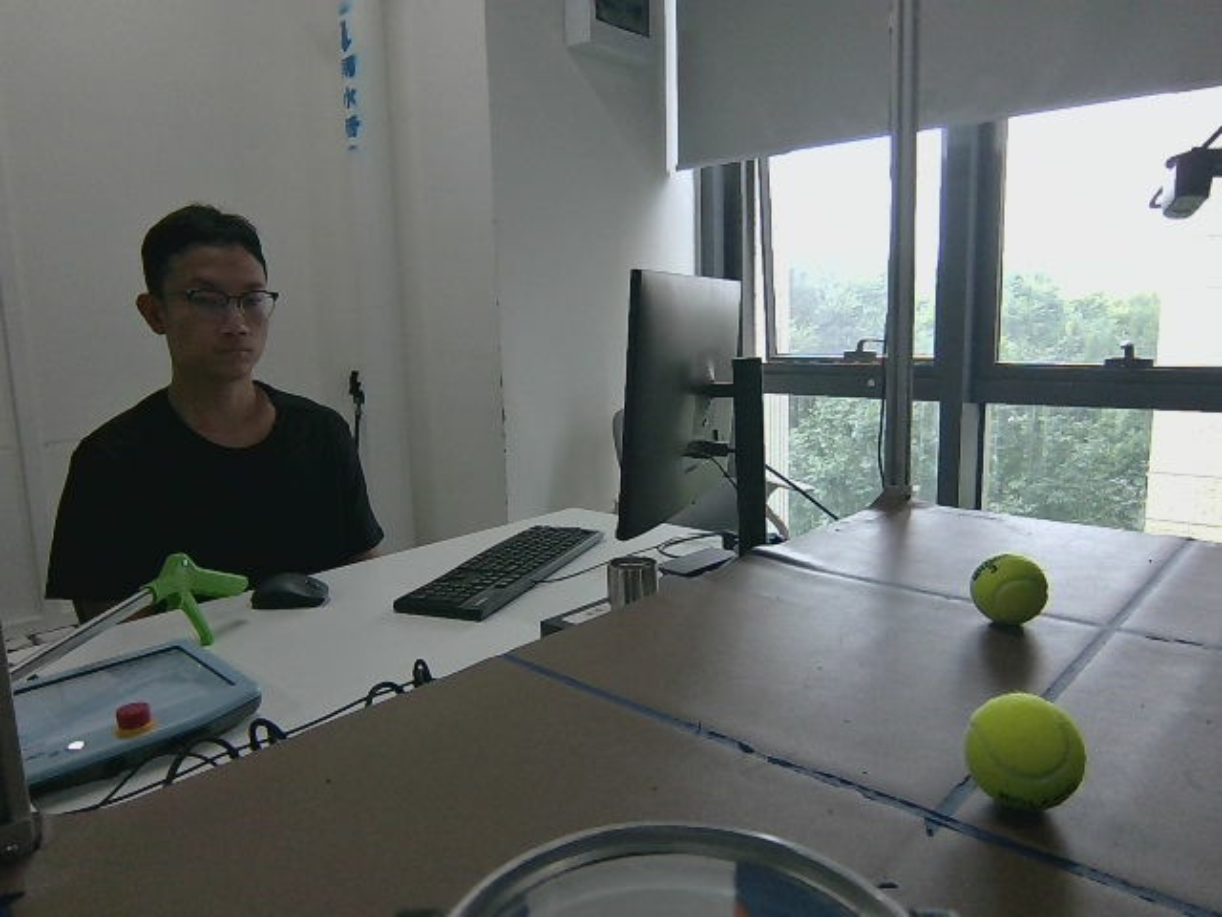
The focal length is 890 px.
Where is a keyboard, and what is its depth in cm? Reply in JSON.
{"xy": [472, 591], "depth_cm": 125.6}
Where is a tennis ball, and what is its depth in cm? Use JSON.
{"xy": [1024, 749], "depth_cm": 51.2}
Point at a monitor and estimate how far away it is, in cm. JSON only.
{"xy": [680, 314], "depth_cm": 114.2}
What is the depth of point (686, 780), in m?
0.578
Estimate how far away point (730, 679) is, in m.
0.733
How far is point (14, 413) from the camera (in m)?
2.181
